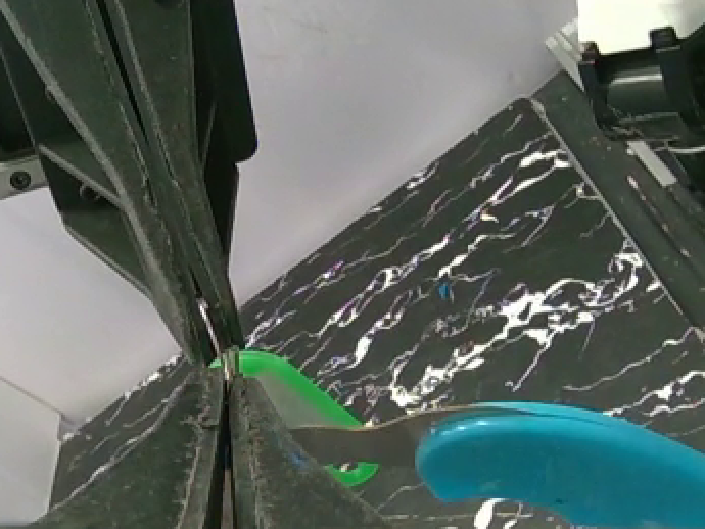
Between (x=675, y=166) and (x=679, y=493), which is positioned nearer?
(x=679, y=493)

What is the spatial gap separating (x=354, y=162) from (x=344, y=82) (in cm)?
9.2

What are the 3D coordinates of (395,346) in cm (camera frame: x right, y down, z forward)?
(3.5, 7.1, 70.5)

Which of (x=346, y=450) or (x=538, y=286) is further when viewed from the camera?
(x=538, y=286)

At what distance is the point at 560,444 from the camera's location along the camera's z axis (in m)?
0.162

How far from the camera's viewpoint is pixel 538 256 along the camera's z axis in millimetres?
662

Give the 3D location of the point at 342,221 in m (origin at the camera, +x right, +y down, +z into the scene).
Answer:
(-0.014, -0.046, 0.885)

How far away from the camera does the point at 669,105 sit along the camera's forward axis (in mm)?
493

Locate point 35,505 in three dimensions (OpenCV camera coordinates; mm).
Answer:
(-380, 290, 911)

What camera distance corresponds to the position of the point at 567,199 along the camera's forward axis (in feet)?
2.237

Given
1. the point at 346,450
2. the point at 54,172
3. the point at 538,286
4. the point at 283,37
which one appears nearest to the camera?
the point at 346,450

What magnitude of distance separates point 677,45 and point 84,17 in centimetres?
38.7

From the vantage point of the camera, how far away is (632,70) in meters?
0.499

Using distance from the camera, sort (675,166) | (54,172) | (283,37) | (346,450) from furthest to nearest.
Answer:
(283,37) > (675,166) > (54,172) > (346,450)

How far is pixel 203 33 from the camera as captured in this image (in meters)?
0.207

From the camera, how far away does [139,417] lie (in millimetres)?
923

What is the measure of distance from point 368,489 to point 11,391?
22.88 inches

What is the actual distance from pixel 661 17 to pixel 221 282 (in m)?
0.386

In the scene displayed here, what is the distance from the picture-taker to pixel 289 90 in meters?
0.798

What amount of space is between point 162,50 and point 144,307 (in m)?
0.796

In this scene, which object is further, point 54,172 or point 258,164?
point 258,164

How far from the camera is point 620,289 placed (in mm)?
594

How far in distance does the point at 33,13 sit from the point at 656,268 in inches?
20.05
